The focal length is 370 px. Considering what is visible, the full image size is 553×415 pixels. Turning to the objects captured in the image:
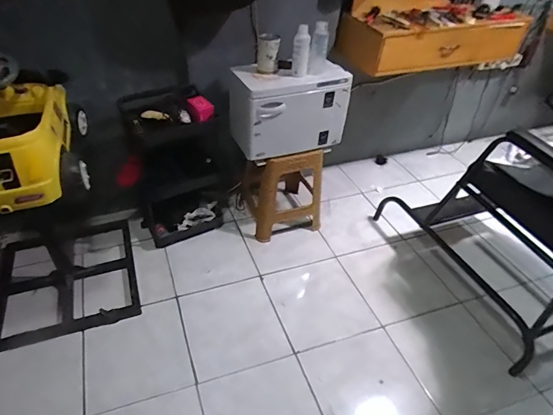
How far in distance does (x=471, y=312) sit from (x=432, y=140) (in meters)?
1.348

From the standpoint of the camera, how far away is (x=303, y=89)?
153.8 cm

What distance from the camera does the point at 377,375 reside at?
4.805 feet

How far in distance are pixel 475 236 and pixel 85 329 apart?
1961 mm

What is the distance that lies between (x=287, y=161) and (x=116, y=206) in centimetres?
93.8

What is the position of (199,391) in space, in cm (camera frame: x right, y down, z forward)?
(-28.3, 67.1, 132.2)

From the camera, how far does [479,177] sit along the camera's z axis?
6.097 feet

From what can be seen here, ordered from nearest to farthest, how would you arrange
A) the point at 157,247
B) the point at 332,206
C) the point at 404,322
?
the point at 404,322 < the point at 157,247 < the point at 332,206

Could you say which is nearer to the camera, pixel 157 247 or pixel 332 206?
pixel 157 247

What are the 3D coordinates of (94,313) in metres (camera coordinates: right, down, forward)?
(-0.764, 0.442, 1.468)

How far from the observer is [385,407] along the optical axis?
1387mm

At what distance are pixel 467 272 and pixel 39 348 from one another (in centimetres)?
189.7

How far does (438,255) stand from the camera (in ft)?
6.368

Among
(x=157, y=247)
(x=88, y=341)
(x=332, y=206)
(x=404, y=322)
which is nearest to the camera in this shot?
(x=88, y=341)

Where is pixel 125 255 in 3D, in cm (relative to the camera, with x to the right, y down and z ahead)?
(-76.3, 24.3, 178.7)

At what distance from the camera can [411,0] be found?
1.863 meters

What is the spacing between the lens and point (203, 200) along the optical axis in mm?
1967

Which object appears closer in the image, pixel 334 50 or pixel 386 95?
pixel 334 50

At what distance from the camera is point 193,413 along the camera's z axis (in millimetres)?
1264

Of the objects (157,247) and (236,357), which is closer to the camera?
(236,357)

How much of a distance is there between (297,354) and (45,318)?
104.0 cm

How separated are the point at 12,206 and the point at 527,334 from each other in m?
1.751

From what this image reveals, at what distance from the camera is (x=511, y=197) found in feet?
5.948
